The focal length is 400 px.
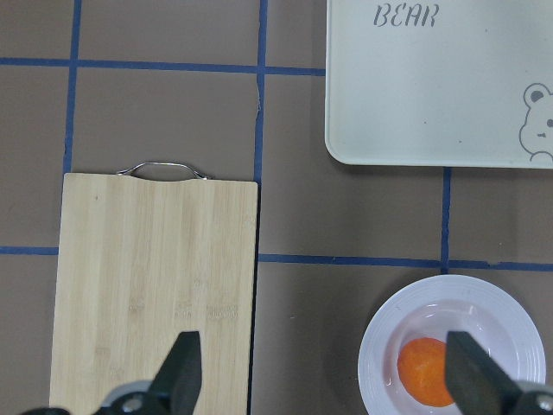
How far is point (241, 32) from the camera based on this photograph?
516 millimetres

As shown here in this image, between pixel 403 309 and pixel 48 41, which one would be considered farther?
pixel 48 41

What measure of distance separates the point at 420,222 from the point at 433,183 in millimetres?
52

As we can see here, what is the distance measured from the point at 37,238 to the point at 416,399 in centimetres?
49.6

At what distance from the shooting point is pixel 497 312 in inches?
18.72

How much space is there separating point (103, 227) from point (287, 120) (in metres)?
0.265

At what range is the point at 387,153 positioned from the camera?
0.507m

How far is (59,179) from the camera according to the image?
1.666 feet

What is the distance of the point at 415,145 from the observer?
50.7 centimetres

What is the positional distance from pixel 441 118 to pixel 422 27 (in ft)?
0.393

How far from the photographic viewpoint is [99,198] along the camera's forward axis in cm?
49.6

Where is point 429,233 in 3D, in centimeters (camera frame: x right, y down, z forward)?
(19.0, 3.1, 50.7)

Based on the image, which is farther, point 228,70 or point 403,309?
point 228,70

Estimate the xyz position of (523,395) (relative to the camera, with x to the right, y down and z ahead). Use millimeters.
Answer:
(64, 49, 104)

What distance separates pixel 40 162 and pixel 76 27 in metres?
0.181

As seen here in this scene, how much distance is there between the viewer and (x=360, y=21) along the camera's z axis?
20.20 inches

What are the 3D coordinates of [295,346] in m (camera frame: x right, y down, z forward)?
(0.022, 0.172, 0.502)

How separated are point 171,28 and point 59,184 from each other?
246 millimetres

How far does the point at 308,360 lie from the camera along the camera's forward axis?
1.644 feet

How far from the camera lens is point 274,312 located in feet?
1.649

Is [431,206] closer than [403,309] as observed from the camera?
No
